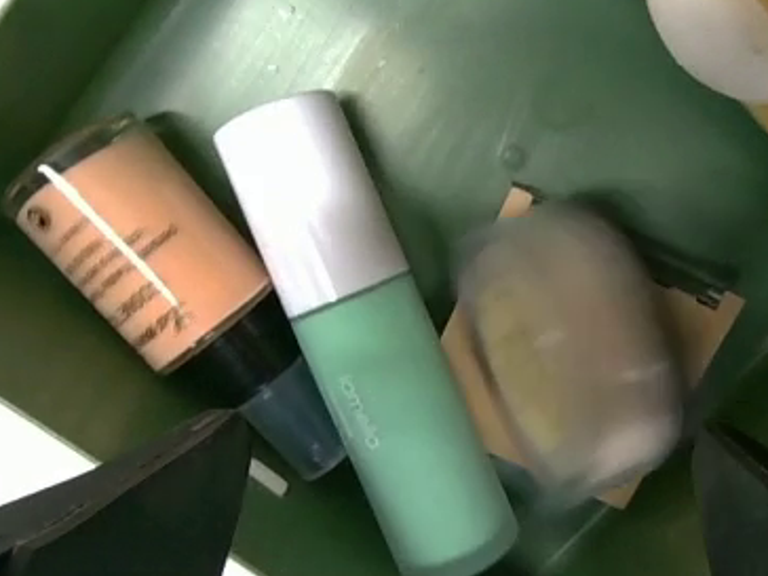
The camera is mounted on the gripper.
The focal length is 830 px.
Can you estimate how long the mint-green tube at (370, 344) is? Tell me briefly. The true length of the mint-green tube at (370, 344), not its pixel size, is 7.1 centimeters.
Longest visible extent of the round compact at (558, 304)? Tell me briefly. Judging from the image, the round compact at (558, 304) is about 6.9 centimeters long.
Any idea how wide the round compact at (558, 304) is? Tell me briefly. Side to side, the width of the round compact at (558, 304) is about 4.4 centimeters.
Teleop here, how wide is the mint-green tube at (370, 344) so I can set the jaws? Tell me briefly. To fit around the mint-green tube at (370, 344), the fingers should spread 2.9 centimeters.
